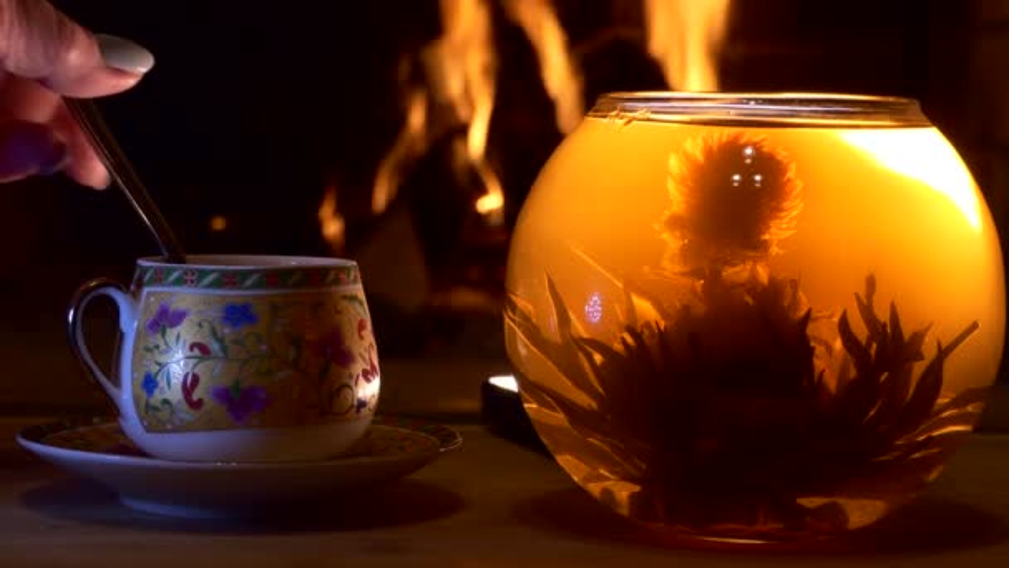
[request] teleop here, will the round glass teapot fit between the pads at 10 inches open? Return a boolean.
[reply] True
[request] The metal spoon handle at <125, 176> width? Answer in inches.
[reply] 0.3
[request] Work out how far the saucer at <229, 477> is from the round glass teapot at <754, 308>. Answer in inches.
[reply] 6.0
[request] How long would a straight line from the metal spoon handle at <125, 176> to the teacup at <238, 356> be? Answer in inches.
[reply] 3.0
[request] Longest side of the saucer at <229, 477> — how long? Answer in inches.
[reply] 4.9
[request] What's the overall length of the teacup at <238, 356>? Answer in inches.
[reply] 3.4
